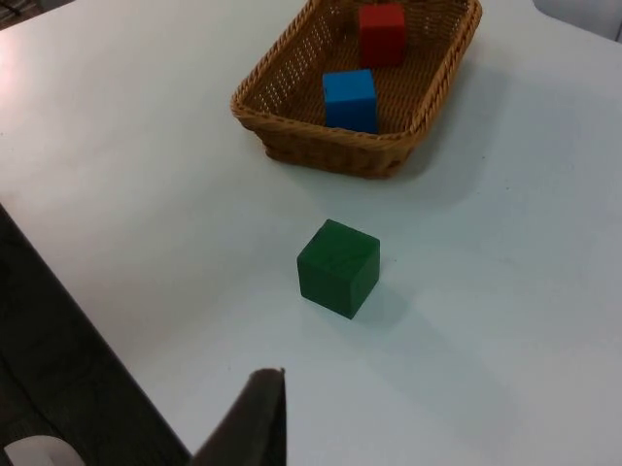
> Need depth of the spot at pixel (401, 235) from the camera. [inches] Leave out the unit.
21
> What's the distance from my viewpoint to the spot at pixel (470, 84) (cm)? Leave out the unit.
67
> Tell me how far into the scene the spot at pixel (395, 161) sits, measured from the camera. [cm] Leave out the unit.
56
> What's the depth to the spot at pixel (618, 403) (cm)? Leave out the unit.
41
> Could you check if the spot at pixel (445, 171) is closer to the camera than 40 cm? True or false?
false
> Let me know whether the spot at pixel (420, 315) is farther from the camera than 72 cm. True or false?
false
